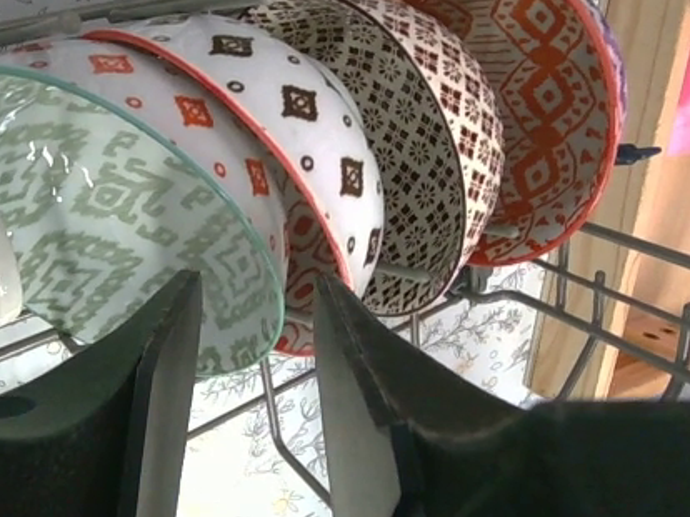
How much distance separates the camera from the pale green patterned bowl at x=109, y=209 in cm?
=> approximately 23.2 cm
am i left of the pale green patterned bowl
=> nope
